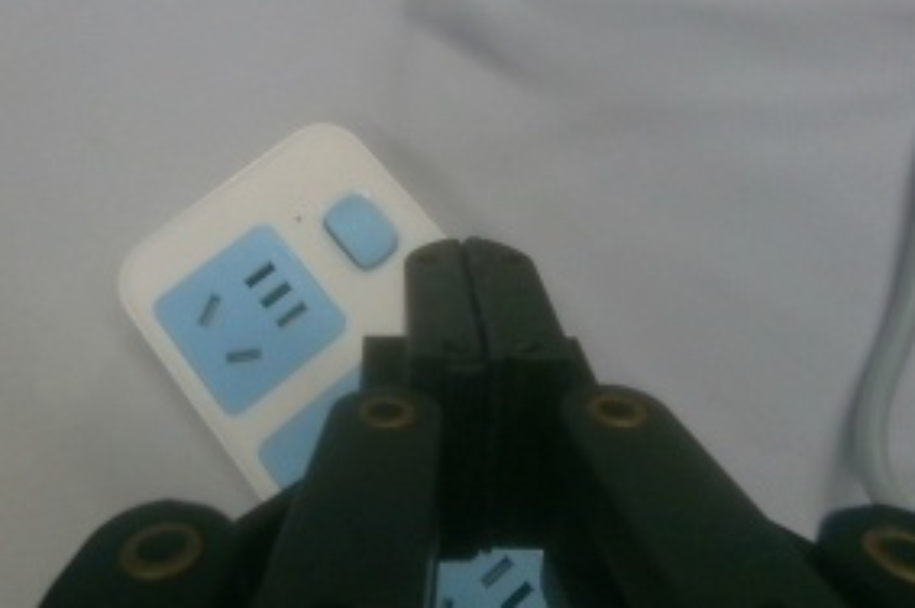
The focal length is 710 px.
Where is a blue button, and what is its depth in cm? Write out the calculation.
Position in the image: (357, 228)
Endpoints: (337, 202), (386, 258)
Size in pixels = sqrt((386 - 337)^2 + (258 - 202)^2) = 74 px
Real size: about 1.8 cm
Depth = focal length * real size / size in pixels = 710 * 1.8 / 74 = 17.3 cm
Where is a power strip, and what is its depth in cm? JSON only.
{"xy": [250, 299], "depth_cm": 16.5}
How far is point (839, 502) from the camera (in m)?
0.180
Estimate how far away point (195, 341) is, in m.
0.162
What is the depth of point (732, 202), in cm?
20.5
